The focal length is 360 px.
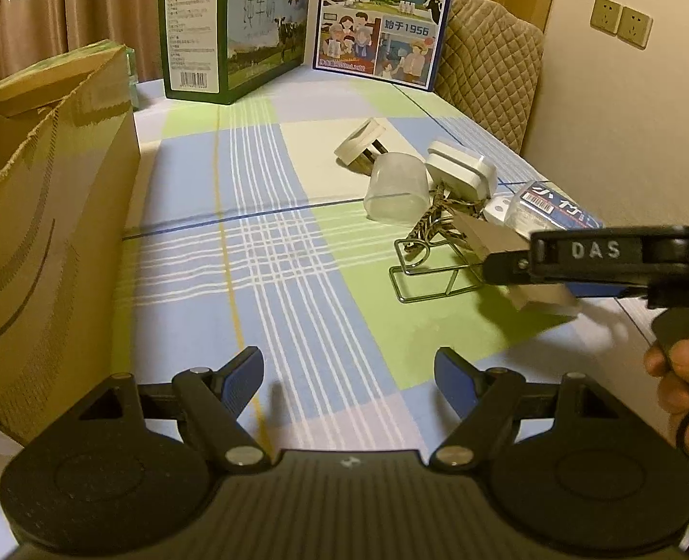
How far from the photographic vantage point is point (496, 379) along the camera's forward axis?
9.4cm

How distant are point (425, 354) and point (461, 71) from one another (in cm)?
67.3

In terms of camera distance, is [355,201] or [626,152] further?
[626,152]

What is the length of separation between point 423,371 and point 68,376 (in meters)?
0.183

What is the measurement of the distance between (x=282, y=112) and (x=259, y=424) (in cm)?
39.1

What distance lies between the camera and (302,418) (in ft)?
0.567

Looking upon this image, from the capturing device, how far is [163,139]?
358 millimetres

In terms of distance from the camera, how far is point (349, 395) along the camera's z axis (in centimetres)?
18.4

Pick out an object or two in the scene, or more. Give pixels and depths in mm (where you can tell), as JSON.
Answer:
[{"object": "white charger block", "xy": [461, 169], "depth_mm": 279}, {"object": "wire rack", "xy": [432, 267]}, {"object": "blue milk carton", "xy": [386, 22], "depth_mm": 483}, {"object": "clear plastic cup", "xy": [398, 195]}, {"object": "white plug", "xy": [357, 142], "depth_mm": 315}, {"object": "counter", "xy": [273, 258], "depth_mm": 249}]

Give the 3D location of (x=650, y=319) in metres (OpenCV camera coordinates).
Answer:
(0.276, 0.039, 0.236)

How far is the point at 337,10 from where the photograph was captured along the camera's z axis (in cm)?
48.9

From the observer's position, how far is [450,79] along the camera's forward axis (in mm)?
638

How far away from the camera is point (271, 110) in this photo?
429mm

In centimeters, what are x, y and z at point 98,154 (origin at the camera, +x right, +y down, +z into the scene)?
(-16.5, -8.2, 18.8)

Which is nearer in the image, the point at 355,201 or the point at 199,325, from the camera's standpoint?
the point at 199,325

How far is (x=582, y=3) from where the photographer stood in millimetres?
537

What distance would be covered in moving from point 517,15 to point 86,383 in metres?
1.015

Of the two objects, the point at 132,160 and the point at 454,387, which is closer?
the point at 454,387
